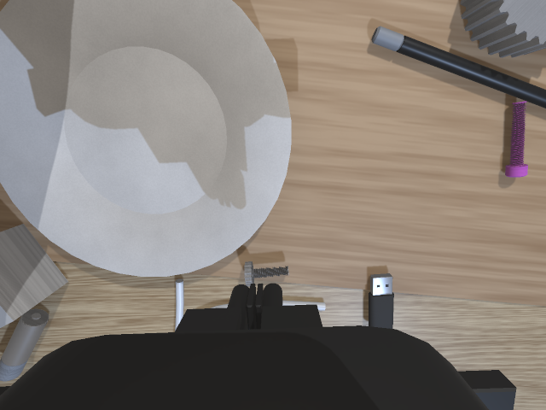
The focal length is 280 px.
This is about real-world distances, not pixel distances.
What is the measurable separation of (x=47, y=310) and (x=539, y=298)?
0.318m

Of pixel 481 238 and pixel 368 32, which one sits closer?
pixel 368 32

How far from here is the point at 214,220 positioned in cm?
15.4

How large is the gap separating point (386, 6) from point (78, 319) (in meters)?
0.258

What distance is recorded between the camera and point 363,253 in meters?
0.170

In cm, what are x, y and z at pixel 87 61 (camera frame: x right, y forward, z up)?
(-9.3, 14.0, 7.2)

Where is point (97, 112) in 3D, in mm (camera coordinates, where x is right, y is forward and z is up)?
(-92, 147, 49)

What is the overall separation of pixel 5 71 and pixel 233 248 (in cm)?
13.9

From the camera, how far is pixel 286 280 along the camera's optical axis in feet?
0.575

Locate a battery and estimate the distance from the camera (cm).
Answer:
(22,343), 17.4 cm

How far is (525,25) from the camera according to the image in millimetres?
120

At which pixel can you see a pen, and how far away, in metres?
[459, 66], 0.138 metres

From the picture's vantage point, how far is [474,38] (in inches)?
5.46

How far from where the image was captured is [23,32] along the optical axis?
13.0 cm

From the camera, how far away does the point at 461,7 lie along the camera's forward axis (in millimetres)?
138

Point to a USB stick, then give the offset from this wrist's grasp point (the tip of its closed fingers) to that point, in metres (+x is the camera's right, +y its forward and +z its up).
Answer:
(380, 301), offset (0.072, 0.054, -0.017)

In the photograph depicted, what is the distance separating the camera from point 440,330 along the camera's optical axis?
0.186m

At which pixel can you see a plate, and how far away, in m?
[141,129], 0.149 m

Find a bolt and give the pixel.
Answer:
[261, 272]

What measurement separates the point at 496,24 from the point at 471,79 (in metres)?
0.025

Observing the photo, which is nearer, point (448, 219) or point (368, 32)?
point (368, 32)
